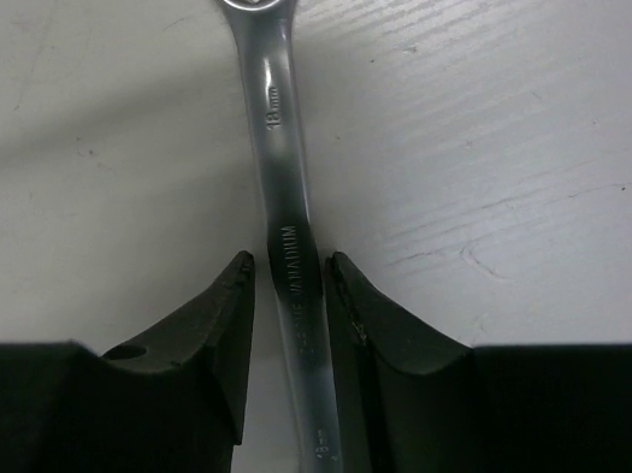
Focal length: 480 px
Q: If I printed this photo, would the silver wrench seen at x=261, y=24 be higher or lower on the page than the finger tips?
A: higher
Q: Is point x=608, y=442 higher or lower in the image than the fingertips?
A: lower
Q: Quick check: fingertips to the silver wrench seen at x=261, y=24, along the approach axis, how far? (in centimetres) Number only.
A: 2.9
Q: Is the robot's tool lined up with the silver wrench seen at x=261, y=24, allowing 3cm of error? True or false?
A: false
